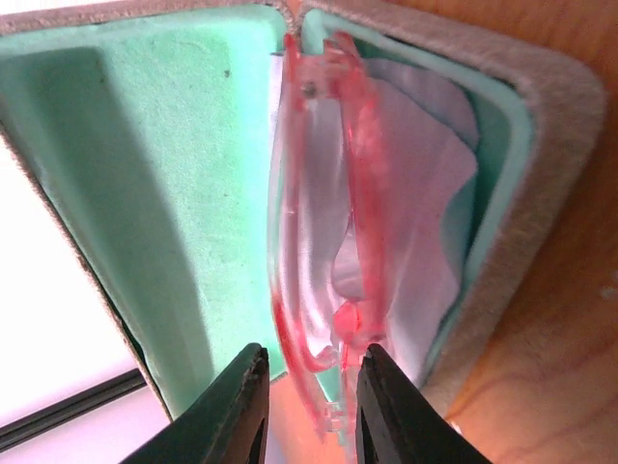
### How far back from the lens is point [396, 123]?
The distance between the lens and point [396, 123] is 7.5cm.

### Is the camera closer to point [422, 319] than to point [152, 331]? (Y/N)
Y

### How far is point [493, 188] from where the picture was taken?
Point [493, 188] lies at roughly 6.4cm from the camera.

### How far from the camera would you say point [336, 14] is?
In this image, the depth of point [336, 14] is roughly 7.6cm.

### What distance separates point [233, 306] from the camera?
Seen from the camera, point [233, 306] lies at a depth of 15.4cm.

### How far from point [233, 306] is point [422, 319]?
distance from point [422, 319] to point [233, 306] is roughly 9.1cm

